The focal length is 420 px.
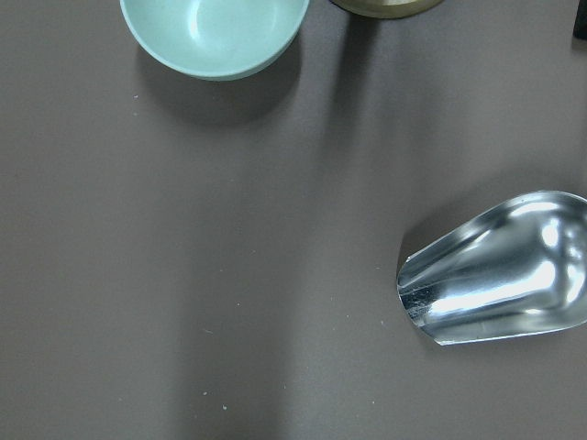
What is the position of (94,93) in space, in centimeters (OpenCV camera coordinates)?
(-16.5, -10.4, 35.0)

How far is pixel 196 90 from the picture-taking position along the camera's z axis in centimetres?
34.5

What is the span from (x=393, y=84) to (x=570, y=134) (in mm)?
142

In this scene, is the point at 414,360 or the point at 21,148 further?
the point at 21,148

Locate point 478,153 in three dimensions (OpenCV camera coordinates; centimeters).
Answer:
(14.4, -5.1, 33.2)

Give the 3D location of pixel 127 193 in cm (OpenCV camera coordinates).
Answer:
(-13.6, -2.0, 34.7)

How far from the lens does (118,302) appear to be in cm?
34.6

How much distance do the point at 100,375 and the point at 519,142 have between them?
0.383 metres

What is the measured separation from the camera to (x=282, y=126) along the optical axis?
0.341 m

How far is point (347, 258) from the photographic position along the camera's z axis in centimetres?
33.6

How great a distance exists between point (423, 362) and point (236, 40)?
11.57 inches

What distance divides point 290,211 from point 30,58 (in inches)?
9.98

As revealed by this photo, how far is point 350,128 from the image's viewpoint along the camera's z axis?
338mm

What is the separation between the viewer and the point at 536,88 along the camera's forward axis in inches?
12.99

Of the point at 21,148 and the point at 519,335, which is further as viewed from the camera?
the point at 21,148

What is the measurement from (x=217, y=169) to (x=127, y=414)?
213 mm

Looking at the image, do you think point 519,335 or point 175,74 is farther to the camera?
point 175,74

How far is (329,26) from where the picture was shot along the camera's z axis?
0.340 m

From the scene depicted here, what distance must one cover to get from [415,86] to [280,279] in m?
0.187

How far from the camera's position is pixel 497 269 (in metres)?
0.315

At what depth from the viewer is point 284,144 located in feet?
1.117
